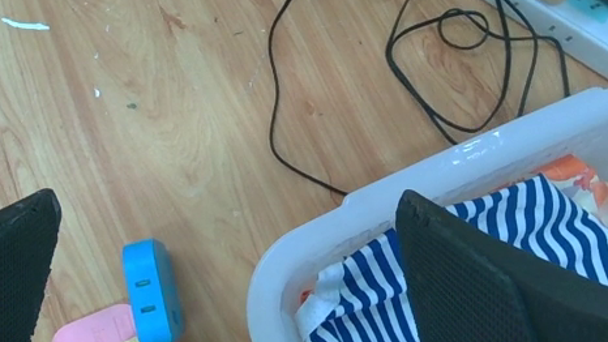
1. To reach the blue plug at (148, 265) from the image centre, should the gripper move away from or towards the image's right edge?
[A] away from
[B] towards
[A] away from
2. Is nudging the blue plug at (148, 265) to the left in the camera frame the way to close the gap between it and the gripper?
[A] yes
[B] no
[B] no
